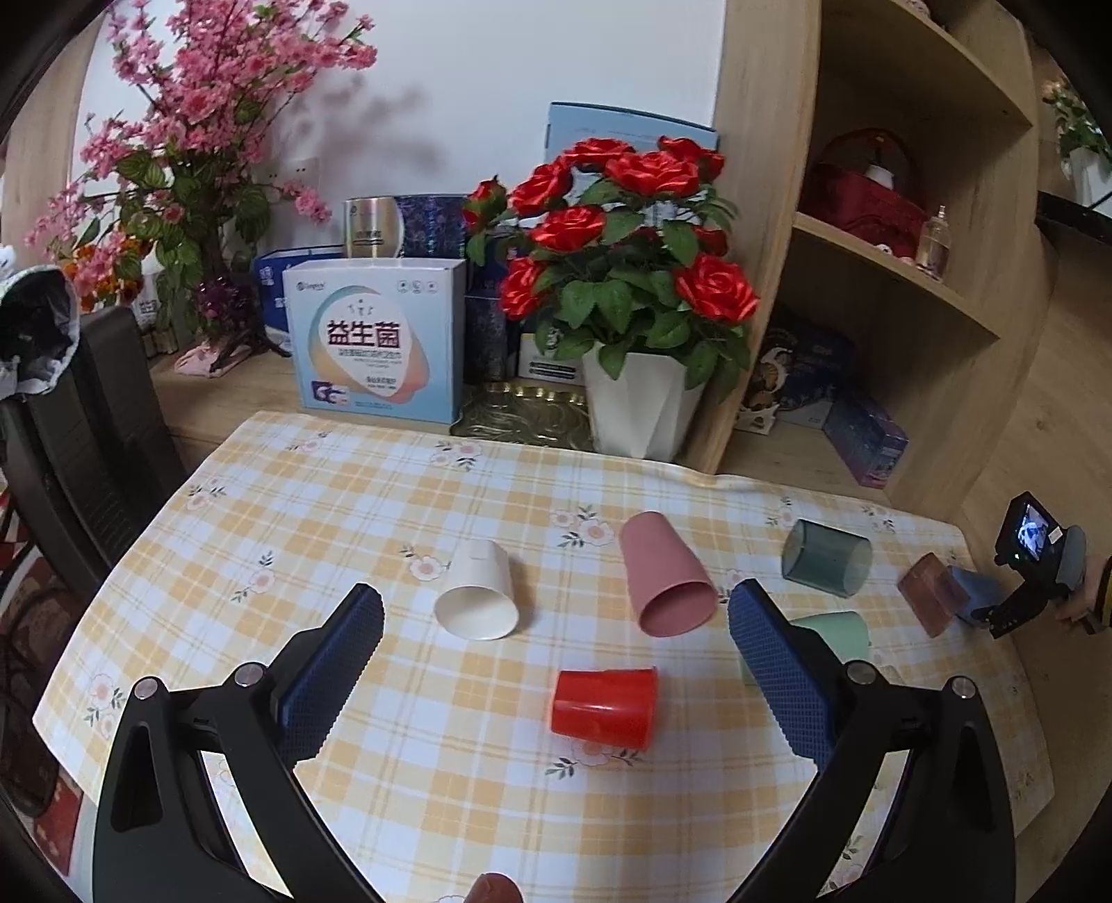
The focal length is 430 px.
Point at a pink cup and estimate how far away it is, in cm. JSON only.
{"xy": [668, 575], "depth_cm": 31.8}
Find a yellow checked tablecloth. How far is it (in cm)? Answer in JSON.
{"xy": [348, 501], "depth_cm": 43.0}
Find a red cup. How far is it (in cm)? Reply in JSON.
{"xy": [603, 707], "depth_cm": 23.9}
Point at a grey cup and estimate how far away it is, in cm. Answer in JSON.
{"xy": [826, 558], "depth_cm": 37.1}
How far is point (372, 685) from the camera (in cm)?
27.3
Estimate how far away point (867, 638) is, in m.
0.263
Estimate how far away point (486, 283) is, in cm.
63.1
